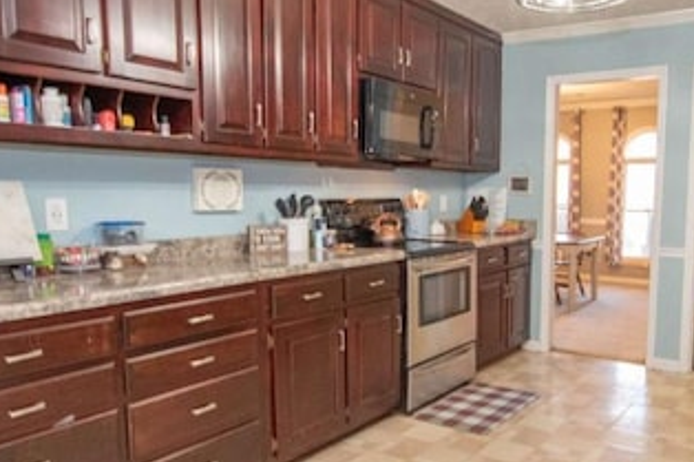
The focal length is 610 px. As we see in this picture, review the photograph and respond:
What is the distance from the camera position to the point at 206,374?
2407mm

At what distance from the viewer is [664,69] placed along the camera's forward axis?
3.78 metres

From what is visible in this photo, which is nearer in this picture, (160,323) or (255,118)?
(160,323)

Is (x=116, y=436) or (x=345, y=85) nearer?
(x=116, y=436)

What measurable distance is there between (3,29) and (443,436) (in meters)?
2.43

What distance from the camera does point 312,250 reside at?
326 centimetres

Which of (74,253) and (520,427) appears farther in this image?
(520,427)

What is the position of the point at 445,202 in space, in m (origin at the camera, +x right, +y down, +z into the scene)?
(0.78, -0.22, 4.62)

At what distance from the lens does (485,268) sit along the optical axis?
13.0 ft

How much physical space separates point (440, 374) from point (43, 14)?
2543 mm

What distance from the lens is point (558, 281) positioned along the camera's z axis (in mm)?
6443

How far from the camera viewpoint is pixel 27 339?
195cm

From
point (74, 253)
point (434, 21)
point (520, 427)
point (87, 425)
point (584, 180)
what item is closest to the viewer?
point (87, 425)

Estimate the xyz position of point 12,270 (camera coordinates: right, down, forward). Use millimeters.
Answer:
(-1158, 146, 2428)

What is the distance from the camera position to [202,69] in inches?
105

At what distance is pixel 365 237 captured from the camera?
3.89m

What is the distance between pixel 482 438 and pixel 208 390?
54.2 inches

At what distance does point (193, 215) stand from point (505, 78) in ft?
8.72

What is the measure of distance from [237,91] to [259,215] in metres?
0.76

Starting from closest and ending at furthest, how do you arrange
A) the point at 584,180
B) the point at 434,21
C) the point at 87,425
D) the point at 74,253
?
the point at 87,425
the point at 74,253
the point at 434,21
the point at 584,180

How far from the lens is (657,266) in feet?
12.8

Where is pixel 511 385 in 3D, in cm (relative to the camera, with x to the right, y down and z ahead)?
(105, 98, 372)

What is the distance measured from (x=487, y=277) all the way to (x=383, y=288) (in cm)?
111
